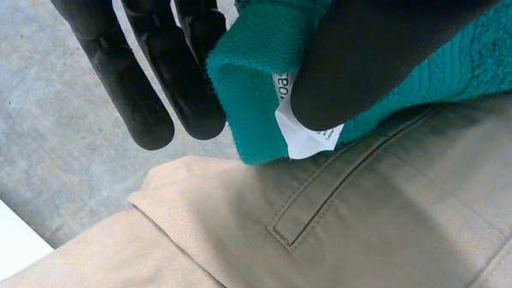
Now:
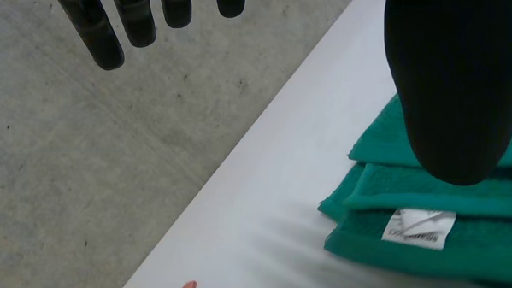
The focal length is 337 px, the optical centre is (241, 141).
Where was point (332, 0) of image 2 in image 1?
out of view
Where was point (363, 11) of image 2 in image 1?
out of view
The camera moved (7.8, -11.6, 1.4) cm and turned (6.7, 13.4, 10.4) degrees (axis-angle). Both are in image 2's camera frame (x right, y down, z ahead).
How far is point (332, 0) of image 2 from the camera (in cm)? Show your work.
Same point in image 1: out of view, so can't triangulate
Depth by eye ≈ 81.6 cm
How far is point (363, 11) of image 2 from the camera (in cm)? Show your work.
Same point in image 1: out of view, so can't triangulate
Depth by eye ≈ 69.6 cm
